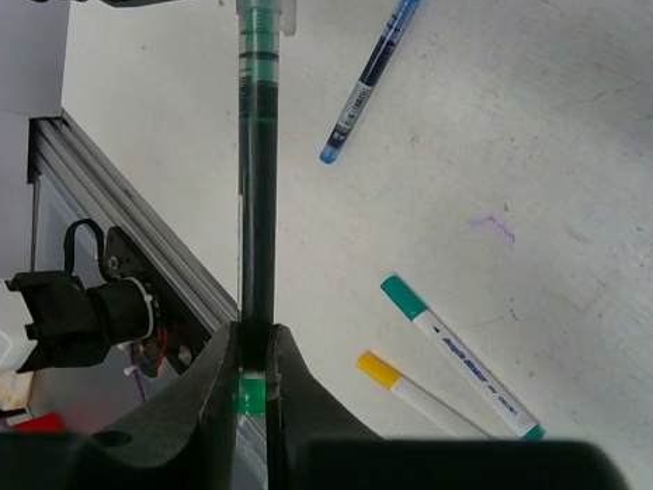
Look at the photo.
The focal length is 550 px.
Q: Is it the spot at (445, 70) or the spot at (35, 148) that's farther from the camera?
A: The spot at (35, 148)
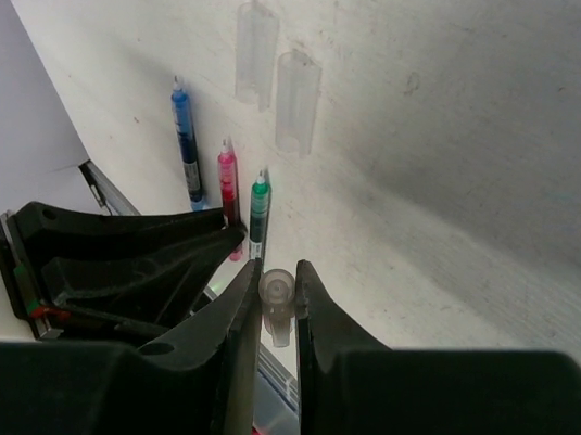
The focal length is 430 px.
Q: Is it the spot at (433, 309) or the spot at (568, 288) that's farther from the camera?
A: The spot at (433, 309)
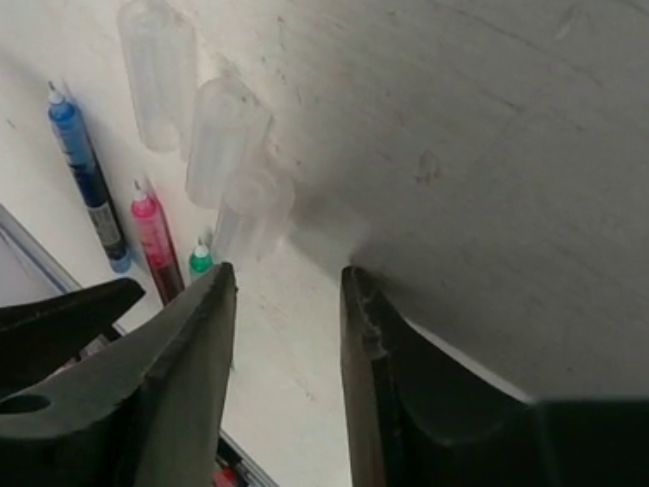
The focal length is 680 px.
Q: Is it the spot at (435, 7) or the spot at (423, 213) that's farther from the camera?
A: The spot at (423, 213)
